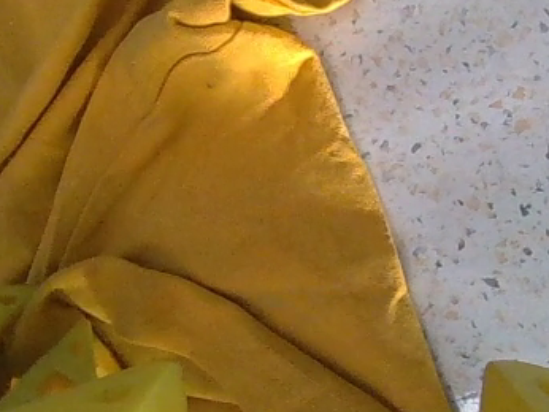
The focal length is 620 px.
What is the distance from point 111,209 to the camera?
0.220m

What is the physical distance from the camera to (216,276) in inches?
8.10

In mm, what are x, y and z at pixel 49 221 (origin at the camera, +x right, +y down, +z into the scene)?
(-78, 5, 224)

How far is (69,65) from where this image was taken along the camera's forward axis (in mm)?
200

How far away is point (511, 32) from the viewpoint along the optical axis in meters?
0.159

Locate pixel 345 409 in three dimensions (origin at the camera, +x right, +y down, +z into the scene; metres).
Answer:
(0.021, 0.061, 0.189)

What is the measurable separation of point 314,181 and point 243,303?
0.047m

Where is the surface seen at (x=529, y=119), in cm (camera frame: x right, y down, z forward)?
(6.9, -2.3, 16.1)

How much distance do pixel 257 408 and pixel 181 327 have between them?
35 millimetres

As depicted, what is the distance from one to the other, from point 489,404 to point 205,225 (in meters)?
0.129

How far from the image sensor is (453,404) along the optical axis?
7.26 inches

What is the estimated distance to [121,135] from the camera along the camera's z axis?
20.6 cm

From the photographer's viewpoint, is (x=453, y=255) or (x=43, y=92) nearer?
(x=453, y=255)

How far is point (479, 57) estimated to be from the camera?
0.164 metres

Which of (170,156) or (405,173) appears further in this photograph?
(170,156)

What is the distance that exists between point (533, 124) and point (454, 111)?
0.022 metres

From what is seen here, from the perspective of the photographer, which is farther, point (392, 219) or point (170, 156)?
point (170, 156)

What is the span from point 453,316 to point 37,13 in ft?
0.570

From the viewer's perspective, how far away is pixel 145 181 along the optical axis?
0.700 feet

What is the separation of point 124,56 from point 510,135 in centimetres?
11.4

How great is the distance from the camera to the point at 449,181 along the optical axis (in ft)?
0.570
